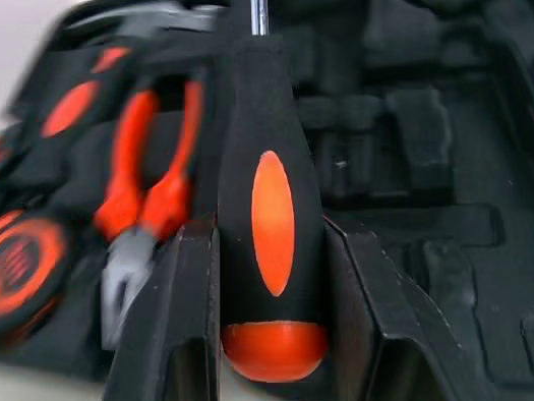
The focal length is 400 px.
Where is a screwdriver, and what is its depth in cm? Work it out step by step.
Pixel: (270, 220)
Edge pixels: (220, 172), (313, 169)
Span in the image = sqrt((313 - 220)^2 + (172 - 169)^2) = 93 px
Physical span ≈ 2.0 cm
Distance from the camera = focal length * physical span / span in the image = 400 * 2.0 / 93 = 8.6 cm
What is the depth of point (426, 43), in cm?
19.2
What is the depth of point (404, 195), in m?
0.16
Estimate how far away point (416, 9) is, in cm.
20.3
